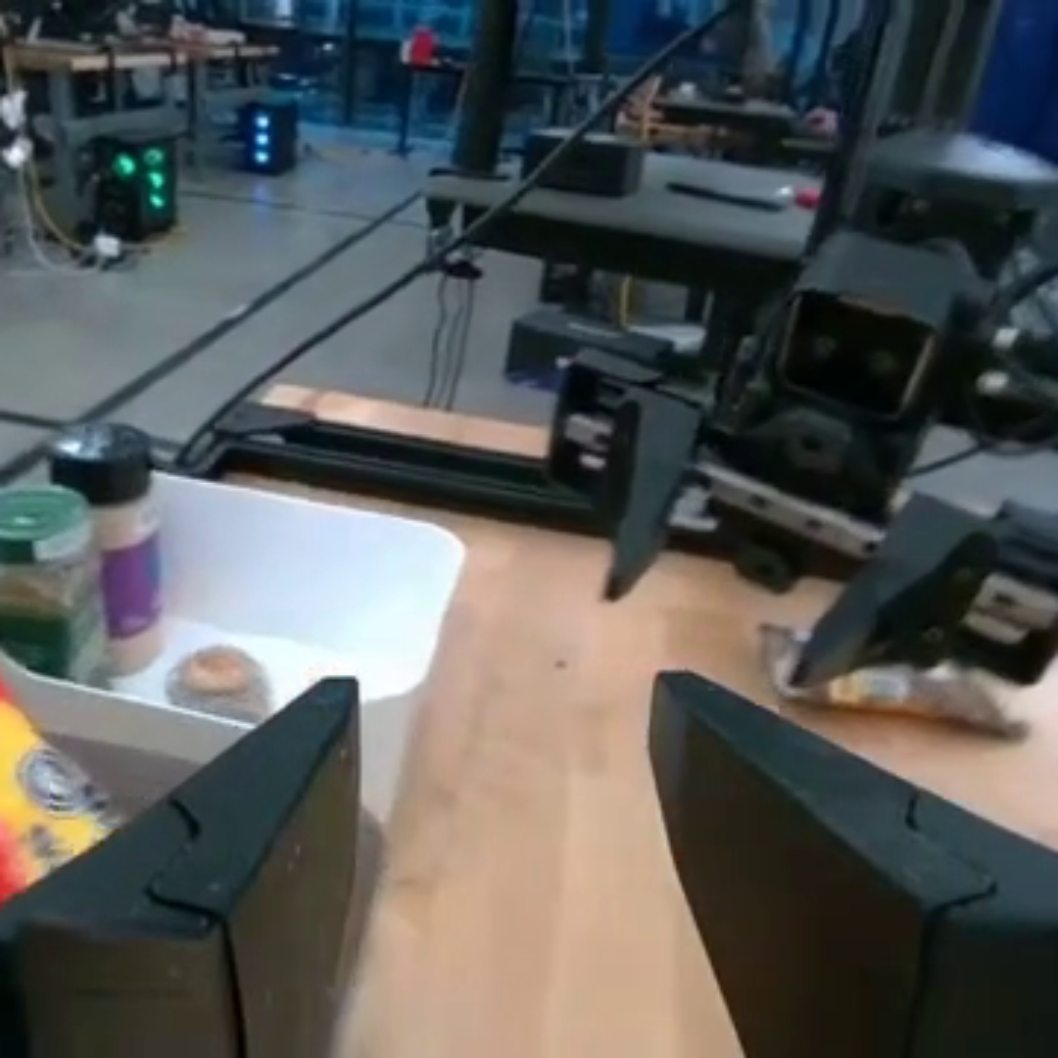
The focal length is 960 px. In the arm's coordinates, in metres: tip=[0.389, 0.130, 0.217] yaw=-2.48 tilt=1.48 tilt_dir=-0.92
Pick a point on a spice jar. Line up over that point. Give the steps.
Spice jar: at (98, 454)
Spot straight below the gripper: below the picture
Offset right in the picture ≈ -0.134 m
Offset up in the picture ≈ 0.282 m
Picture right, in the arm's axes = (cos(yaw), sin(yaw)) = (cos(-2.48), sin(-2.48)) = (-0.789, -0.614)
Picture up, in the arm's axes = (-sin(yaw), cos(yaw)) = (0.614, -0.789)
Move = offset right * picture right + offset up * picture up = -0.134 * (-0.789, -0.614) + 0.282 * (0.614, -0.789) = (0.279, -0.140) m
Target = tip + move = (0.389, 0.130) + (0.279, -0.140) = (0.668, -0.010) m
Distance to move = sqrt(0.279^2 + (-0.140)^2) = 0.312 m
Lined up to begin with (within 0.02 m)? 0.312 >= 0.02, so no
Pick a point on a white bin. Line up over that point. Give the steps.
White bin: at (315, 583)
Spot straight below the gripper: below the picture
Offset right in the picture ≈ -0.044 m
Offset up in the picture ≈ 0.319 m
Picture right, in the arm's axes = (cos(yaw), sin(yaw)) = (cos(-2.48), sin(-2.48)) = (-0.789, -0.614)
Picture up, in the arm's axes = (-sin(yaw), cos(yaw)) = (0.614, -0.789)
Move = offset right * picture right + offset up * picture up = -0.044 * (-0.789, -0.614) + 0.319 * (0.614, -0.789) = (0.231, -0.225) m
Target = tip + move = (0.389, 0.130) + (0.231, -0.225) = (0.620, -0.095) m
Distance to move = sqrt(0.231^2 + (-0.225)^2) = 0.322 m
Lined up to begin with (within 0.02 m)? 0.322 >= 0.02, so no
